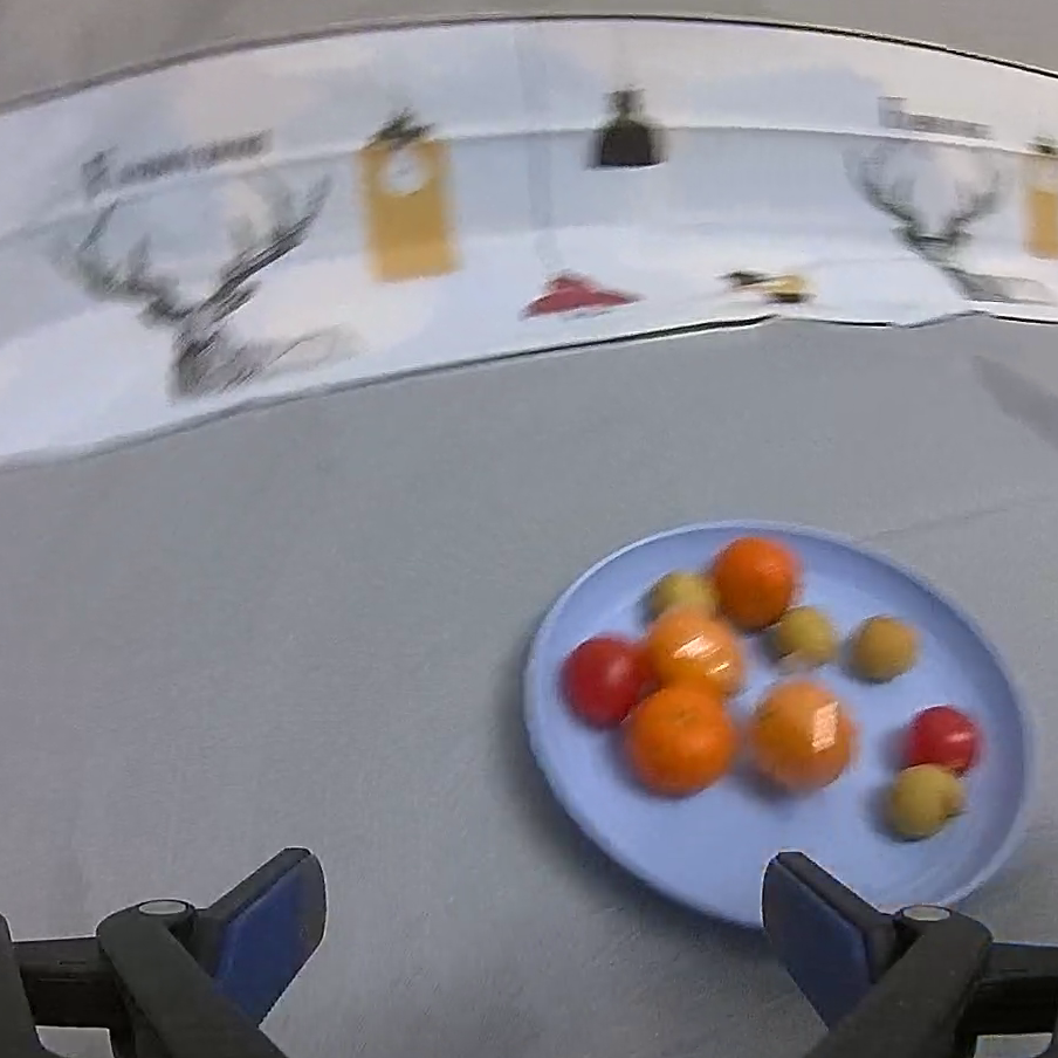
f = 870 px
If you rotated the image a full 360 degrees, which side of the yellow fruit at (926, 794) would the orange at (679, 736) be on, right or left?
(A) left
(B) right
A
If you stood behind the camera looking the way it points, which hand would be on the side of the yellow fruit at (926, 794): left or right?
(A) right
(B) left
A
